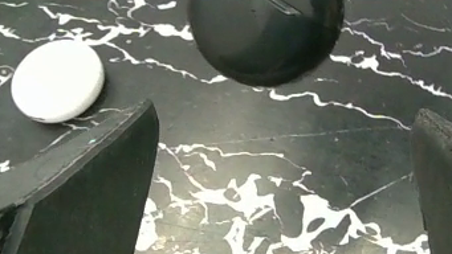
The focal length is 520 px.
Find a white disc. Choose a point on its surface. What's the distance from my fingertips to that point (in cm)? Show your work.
Where the fingertips would meet: pixel (280, 123), depth ≈ 14.9 cm
White disc: pixel (60, 80), depth ≈ 28.5 cm
Forward = object depth - fingertip depth = 28.5 - 14.9 = 13.6 cm
Right of the fingertips ≈ -12.3 cm
Down from the fingertips ≈ -0.7 cm
Total distance = sqrt(forward^2 + right^2 + down^2) = sqrt(13.6^2 + (-12.3)^2 + (-0.7)^2) = 18.4 cm
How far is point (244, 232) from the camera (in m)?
0.24
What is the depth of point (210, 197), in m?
0.25
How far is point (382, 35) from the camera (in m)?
0.30
